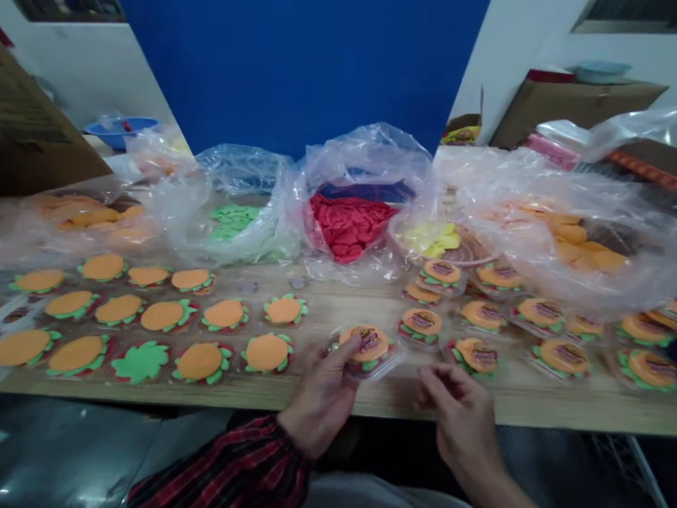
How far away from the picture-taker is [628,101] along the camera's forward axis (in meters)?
1.333

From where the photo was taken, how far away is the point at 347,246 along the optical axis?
0.563 m

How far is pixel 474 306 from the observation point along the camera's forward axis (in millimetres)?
445

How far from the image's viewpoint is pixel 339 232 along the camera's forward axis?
0.537 meters

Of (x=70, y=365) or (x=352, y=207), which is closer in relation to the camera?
(x=70, y=365)

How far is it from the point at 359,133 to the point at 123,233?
0.547 meters

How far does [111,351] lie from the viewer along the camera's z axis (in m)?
0.388

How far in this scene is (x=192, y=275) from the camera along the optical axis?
475 mm

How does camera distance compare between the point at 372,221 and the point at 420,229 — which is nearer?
the point at 420,229

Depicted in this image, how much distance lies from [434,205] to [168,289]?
1.689ft

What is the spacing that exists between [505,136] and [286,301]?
185.2 cm

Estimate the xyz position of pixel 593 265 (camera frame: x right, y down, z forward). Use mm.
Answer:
(488, 27, 522)

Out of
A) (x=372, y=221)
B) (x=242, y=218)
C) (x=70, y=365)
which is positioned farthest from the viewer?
(x=242, y=218)

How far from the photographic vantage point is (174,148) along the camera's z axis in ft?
2.695

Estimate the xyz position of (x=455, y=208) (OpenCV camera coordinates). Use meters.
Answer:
(0.244, -0.128, 0.561)

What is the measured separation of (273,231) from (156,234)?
0.267 meters

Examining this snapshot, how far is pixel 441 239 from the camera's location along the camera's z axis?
600mm

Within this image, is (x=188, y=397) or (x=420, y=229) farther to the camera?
(x=420, y=229)

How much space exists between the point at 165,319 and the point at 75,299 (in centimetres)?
18.0

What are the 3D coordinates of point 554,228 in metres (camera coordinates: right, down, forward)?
(0.473, -0.075, 0.594)

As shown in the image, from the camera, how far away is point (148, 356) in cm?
37.3

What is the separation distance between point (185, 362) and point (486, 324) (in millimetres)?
446

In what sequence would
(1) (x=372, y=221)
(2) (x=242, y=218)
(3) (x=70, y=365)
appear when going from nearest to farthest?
(3) (x=70, y=365) → (1) (x=372, y=221) → (2) (x=242, y=218)
